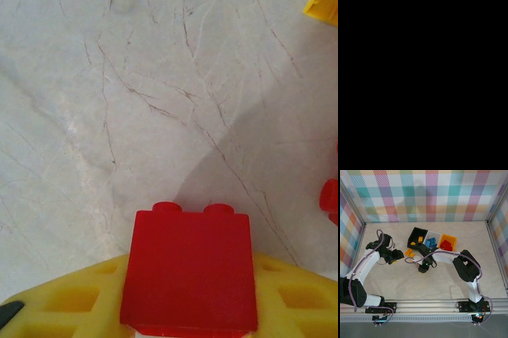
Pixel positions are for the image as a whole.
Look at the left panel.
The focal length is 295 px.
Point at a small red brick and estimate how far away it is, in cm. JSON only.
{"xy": [189, 266], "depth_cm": 7.1}
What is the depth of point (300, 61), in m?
0.09
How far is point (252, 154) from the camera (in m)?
0.09
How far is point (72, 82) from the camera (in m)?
0.10
